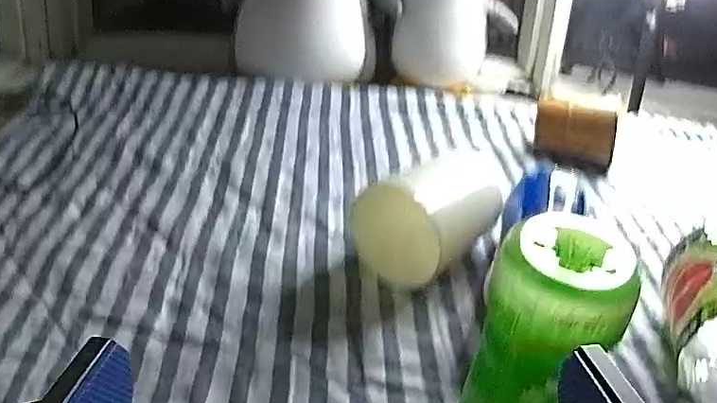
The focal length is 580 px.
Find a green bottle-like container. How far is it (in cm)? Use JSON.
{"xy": [533, 349], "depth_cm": 22.3}
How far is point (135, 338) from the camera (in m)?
0.319
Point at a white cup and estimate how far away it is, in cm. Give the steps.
Pixel: (419, 226)
Endpoints: (409, 170), (456, 263)
Size in pixels = sqrt((456 - 409)^2 + (263 - 170)^2) = 104 px
Actual size ≈ 6.6 cm
Depth = focal length * actual size / size in pixels = 580 * 6.6 / 104 = 36.8 cm
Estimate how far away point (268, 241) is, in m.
0.411
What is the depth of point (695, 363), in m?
0.280
